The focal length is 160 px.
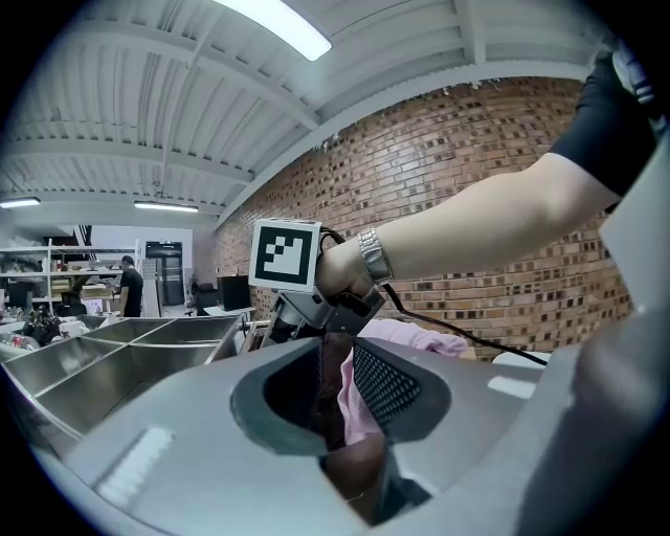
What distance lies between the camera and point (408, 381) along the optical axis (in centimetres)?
5.8

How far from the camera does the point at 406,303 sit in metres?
1.115

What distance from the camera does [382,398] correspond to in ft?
0.242

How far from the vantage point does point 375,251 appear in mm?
182

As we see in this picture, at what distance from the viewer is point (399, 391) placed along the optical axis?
6.3cm

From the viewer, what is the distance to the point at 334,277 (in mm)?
187

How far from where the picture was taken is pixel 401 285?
1.140 meters
